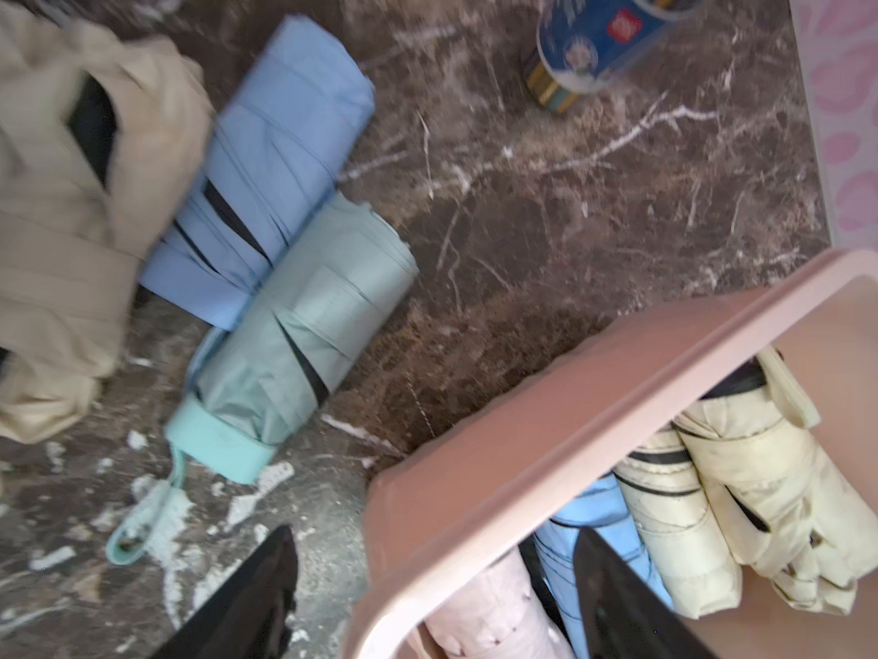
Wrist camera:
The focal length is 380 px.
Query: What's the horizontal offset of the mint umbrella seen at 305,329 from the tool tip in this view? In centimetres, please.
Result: 6.9 to the left
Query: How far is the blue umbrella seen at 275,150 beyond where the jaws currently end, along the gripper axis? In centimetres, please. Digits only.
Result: 15.4
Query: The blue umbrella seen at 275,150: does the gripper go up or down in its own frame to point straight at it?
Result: up
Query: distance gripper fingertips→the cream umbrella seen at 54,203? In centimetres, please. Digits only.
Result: 19.2
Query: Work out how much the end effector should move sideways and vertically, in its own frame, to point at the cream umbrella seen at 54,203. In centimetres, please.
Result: 15.4 to the left; 6.3 up
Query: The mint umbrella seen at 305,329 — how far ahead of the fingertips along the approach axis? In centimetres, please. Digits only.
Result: 11.9
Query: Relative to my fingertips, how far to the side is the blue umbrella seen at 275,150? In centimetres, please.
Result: 8.2 to the left
